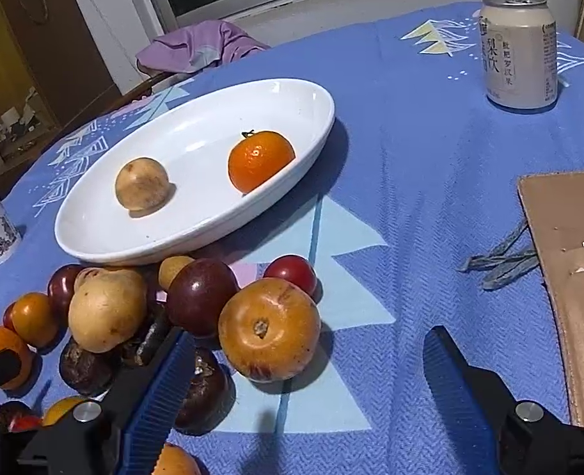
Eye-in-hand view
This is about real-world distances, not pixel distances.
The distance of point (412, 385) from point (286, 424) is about 0.055 m.
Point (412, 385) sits 0.146 m from the camera.
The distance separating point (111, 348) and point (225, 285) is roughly 0.068 m.
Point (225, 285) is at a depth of 0.187 m.
